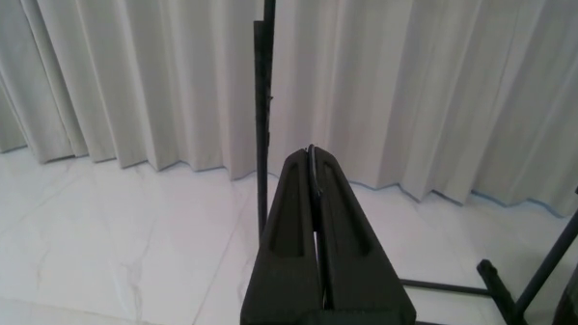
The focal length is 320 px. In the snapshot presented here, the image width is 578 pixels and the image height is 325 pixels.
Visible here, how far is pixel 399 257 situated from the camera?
1.10m

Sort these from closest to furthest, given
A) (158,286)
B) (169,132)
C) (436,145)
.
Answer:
(158,286), (436,145), (169,132)

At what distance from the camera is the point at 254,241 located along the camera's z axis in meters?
1.11

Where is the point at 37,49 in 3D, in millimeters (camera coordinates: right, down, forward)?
(-1079, -485, 1315)

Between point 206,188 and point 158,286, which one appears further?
point 206,188

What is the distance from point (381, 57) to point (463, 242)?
76.3 centimetres

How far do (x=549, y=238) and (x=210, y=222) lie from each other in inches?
51.45

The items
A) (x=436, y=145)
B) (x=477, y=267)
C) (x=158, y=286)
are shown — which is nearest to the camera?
(x=158, y=286)

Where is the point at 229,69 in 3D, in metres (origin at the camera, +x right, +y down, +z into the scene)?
(-0.237, -0.369, 1.252)

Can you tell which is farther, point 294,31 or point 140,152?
point 140,152

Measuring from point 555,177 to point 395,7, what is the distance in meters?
0.97

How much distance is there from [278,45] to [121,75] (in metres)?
0.70

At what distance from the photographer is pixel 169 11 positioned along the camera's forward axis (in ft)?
3.96

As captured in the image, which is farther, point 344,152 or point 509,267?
point 344,152

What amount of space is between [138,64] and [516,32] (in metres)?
1.39

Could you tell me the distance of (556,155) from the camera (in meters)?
1.27

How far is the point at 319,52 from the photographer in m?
1.21

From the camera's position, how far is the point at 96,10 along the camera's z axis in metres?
1.20

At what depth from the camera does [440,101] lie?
120.4 centimetres

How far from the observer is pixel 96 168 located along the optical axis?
4.865ft

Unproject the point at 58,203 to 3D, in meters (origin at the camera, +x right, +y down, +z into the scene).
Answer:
(-0.946, 0.167, 1.253)

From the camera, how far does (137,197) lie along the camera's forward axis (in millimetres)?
1314

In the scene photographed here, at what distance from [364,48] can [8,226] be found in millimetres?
1485
